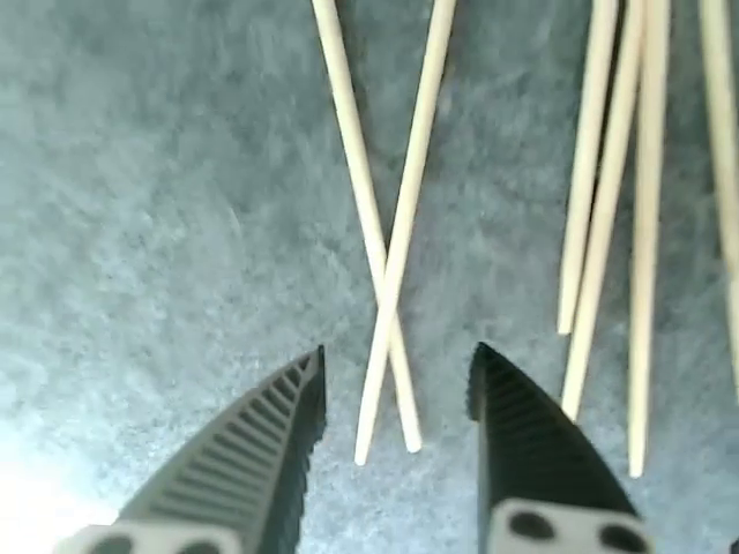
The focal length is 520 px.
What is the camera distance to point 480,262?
0.171m

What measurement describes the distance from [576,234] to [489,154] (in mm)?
39

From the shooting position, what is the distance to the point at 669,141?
6.17 inches

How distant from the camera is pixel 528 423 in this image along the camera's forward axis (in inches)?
3.92

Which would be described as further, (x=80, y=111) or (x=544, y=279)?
(x=544, y=279)

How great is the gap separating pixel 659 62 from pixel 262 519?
0.501 feet

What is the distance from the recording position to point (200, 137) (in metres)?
0.153

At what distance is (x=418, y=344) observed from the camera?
0.183m

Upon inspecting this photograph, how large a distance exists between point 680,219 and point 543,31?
7.5 cm

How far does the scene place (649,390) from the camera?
192 millimetres

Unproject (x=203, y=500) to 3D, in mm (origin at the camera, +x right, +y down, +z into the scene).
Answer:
(-25, 35, 82)

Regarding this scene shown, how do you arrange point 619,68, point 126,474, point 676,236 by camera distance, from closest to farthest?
point 619,68
point 676,236
point 126,474

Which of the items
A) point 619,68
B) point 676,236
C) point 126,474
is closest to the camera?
point 619,68

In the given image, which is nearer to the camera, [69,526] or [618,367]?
[618,367]

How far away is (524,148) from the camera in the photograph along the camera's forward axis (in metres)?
0.156

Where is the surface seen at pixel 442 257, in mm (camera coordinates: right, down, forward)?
(25, -7, 170)

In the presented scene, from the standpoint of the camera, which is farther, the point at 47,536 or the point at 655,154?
the point at 47,536

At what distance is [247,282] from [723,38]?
0.157 m

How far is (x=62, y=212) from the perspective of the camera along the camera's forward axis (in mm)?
162

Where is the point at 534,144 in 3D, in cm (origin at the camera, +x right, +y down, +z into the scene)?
(5.0, -4.0, 15.6)

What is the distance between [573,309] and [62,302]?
17.1 centimetres

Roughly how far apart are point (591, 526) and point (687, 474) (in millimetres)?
172

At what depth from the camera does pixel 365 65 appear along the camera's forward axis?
0.481ft
